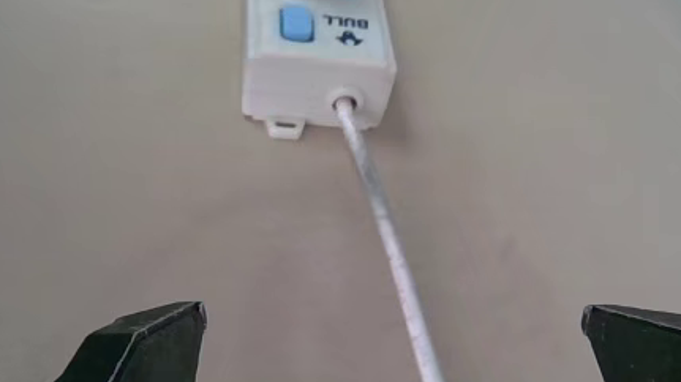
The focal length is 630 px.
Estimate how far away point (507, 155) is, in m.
0.278
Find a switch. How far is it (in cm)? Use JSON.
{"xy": [294, 16], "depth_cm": 23.4}
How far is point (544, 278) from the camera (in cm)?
24.1
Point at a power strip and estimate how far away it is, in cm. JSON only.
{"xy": [318, 46], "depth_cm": 22.9}
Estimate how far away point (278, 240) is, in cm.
22.2
